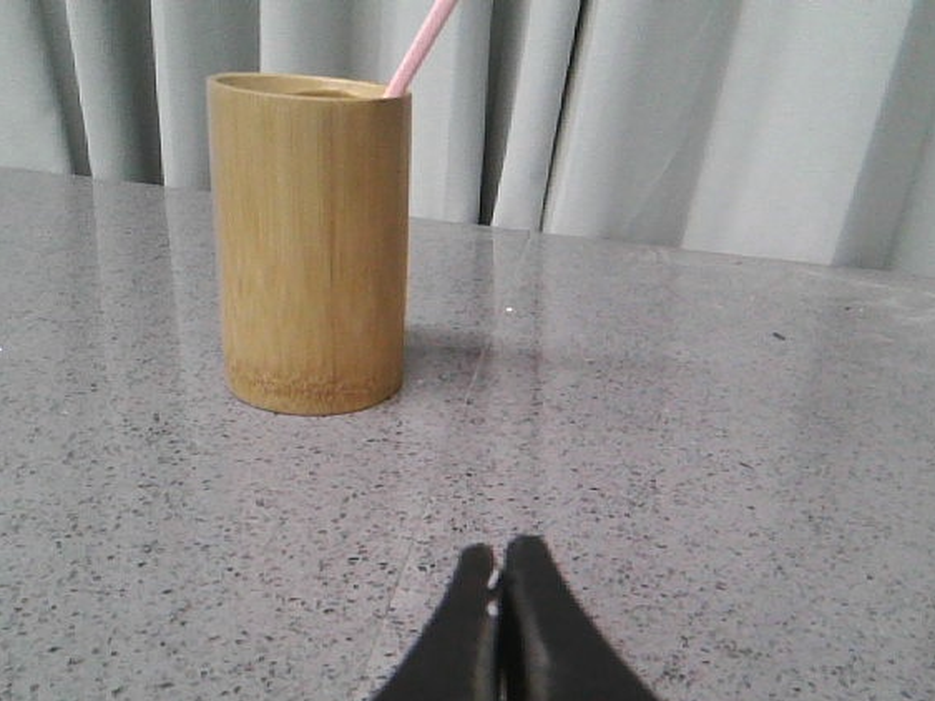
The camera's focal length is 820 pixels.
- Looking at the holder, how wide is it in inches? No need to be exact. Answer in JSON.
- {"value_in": 3}
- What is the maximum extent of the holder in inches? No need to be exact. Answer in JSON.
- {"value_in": 6}
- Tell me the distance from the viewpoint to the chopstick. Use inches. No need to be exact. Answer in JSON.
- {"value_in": 12}
